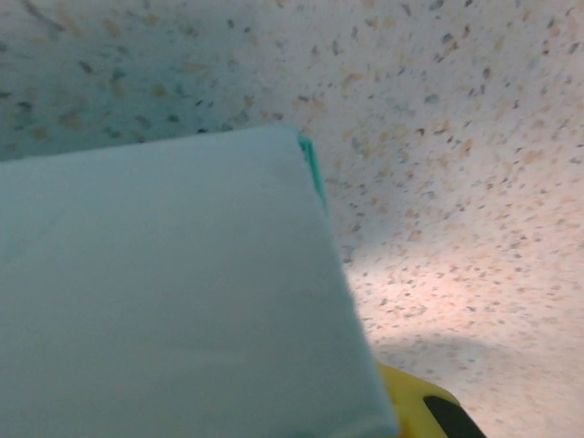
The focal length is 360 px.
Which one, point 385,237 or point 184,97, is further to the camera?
point 385,237

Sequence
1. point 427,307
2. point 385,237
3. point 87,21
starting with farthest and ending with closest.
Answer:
point 427,307
point 385,237
point 87,21

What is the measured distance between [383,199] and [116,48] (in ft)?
0.24

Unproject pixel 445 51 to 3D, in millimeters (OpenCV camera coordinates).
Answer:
(36, -39, 83)

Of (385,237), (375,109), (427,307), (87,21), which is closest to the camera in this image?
(87,21)

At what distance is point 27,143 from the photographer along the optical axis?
0.235ft

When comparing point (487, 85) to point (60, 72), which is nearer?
point (60, 72)

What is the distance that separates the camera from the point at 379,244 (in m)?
0.11

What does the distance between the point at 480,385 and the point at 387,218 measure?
0.418 ft

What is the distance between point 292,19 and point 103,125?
44 millimetres

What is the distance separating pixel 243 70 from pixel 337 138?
27 millimetres

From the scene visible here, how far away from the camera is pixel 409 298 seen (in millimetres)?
127

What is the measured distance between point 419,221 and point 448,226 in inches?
0.46

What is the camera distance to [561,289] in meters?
0.15

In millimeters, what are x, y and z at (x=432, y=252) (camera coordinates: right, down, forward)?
(46, 11, 117)

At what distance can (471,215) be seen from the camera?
11.3 centimetres

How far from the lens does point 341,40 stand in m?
0.08

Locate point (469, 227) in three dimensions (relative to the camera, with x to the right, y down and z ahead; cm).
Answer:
(5.7, 0.3, 11.5)

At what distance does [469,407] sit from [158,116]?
0.670 feet

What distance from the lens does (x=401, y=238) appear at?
0.363 ft

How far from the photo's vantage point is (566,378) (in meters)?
0.20

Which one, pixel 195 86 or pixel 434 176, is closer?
pixel 195 86

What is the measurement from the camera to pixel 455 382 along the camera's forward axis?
6.61 inches
